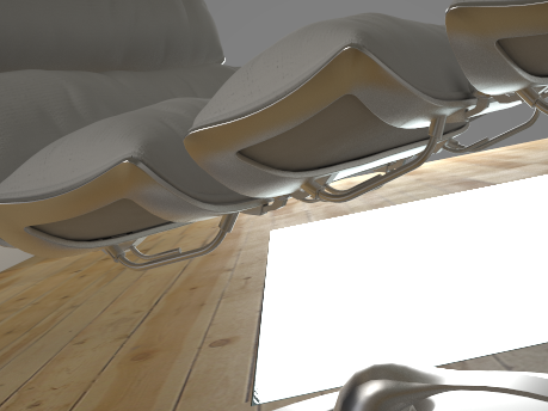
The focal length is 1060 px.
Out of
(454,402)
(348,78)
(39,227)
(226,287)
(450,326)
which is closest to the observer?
(348,78)

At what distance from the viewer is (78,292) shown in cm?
300

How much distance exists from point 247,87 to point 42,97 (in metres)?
0.23

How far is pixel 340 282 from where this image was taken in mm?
2138

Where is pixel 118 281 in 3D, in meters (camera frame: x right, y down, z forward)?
(-0.44, 0.21, 3.06)

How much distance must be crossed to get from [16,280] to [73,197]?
3.29 metres

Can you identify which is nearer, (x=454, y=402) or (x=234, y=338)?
(x=454, y=402)

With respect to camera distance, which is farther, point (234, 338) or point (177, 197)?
point (234, 338)

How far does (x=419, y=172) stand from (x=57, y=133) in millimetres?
4727

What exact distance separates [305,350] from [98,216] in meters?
0.91

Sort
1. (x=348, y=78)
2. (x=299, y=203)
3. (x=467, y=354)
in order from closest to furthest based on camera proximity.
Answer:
(x=348, y=78)
(x=467, y=354)
(x=299, y=203)

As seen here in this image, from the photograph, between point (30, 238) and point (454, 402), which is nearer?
point (30, 238)

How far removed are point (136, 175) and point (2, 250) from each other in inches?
158

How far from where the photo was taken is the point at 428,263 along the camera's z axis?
7.05 feet

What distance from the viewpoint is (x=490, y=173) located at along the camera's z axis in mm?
4303

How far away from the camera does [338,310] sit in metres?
1.83

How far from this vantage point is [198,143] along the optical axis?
1.98ft

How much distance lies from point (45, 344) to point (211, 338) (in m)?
0.48

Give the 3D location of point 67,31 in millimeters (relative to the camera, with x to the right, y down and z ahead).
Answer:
(-178, -151, 921)

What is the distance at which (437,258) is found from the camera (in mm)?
2188

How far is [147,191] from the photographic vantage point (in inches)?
25.0

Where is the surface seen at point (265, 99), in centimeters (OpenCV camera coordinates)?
(0, -6, 58)

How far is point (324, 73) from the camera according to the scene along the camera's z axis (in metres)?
0.56
